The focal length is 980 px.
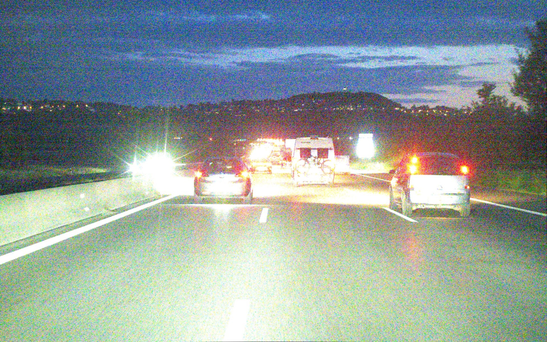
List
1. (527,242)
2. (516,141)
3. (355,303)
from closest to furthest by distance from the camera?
(355,303) → (527,242) → (516,141)

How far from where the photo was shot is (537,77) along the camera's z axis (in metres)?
61.3

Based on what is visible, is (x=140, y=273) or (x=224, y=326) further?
(x=140, y=273)

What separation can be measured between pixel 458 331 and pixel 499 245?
8.53m

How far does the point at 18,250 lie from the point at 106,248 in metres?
1.37

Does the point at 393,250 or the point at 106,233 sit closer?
the point at 393,250

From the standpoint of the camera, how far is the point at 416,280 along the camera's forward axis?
39.1ft

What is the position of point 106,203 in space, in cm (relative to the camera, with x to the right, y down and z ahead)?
(-425, 93, 2518)

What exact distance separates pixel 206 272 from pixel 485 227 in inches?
395

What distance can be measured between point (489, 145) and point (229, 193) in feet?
162

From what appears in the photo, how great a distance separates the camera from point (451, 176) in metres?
23.1

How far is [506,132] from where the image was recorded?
228 ft

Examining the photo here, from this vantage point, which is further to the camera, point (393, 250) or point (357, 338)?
point (393, 250)

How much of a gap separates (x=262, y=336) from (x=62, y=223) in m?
12.4

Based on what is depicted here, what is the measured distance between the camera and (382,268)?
43.5 ft

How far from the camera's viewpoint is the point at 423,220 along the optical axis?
75.6 feet

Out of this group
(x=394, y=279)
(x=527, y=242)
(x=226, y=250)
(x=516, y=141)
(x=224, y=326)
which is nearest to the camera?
(x=224, y=326)

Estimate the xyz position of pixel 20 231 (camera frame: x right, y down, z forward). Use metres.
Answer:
(-4.32, 1.09, 16.76)

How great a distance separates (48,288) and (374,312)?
3.75 meters

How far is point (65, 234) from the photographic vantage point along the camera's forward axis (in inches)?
708

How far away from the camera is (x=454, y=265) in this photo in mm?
13646

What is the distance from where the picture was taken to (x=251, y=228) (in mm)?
19856

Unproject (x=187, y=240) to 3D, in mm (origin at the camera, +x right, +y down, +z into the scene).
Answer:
(-1483, 1286, 17226)
